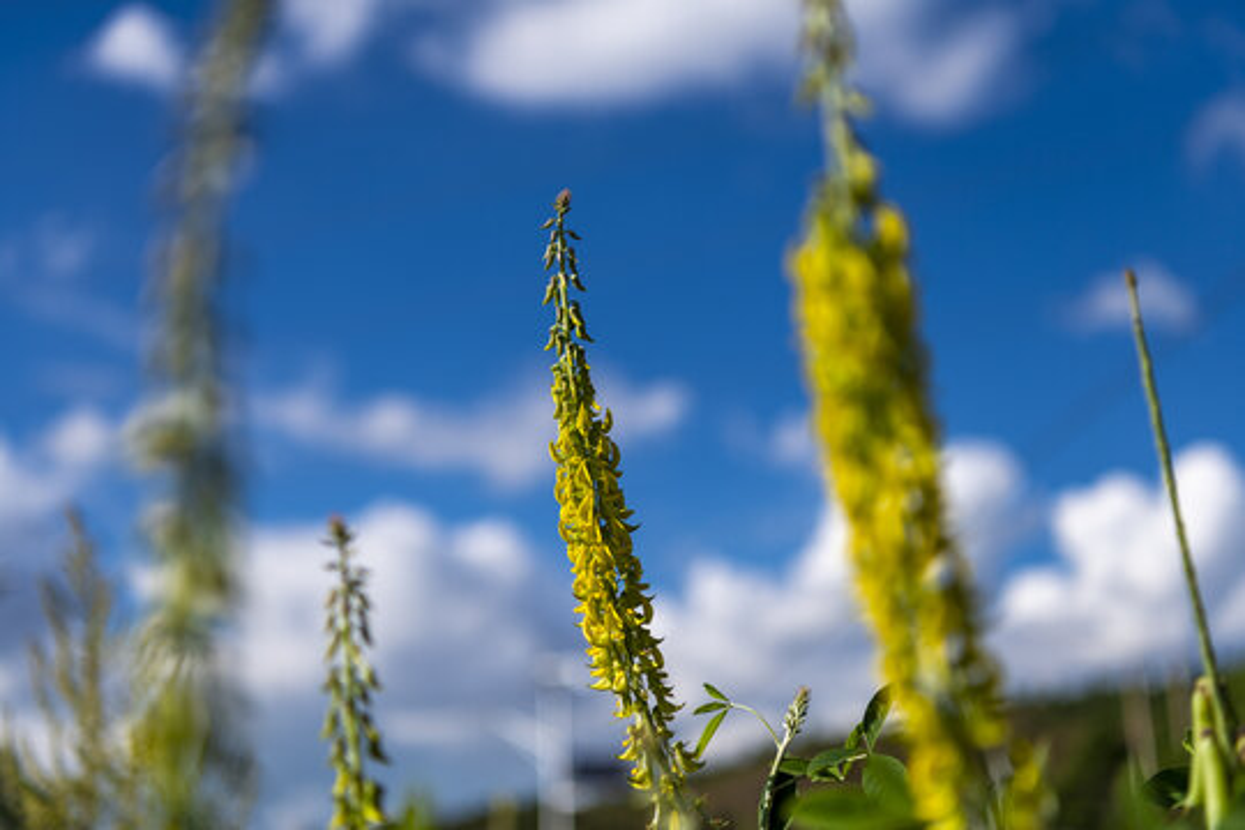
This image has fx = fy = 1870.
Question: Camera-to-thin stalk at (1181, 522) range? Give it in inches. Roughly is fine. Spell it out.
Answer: twenty-six inches

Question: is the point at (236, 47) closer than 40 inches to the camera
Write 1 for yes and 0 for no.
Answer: 1

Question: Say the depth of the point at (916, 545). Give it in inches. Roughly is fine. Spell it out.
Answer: twenty-three inches

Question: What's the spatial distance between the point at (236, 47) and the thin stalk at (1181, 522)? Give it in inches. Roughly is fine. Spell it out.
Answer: fourteen inches

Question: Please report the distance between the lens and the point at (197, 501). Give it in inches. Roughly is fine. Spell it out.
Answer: twenty inches

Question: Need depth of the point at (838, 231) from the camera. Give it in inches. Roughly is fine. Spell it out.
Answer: twenty-four inches

